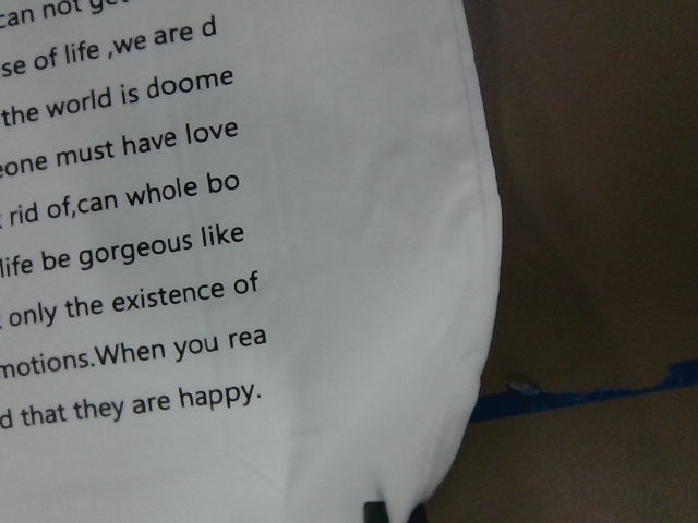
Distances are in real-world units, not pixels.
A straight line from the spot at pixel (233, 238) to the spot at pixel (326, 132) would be 6 centimeters long.
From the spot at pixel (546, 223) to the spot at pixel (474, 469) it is 11 centimeters.
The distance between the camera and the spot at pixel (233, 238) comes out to 21 centimeters.
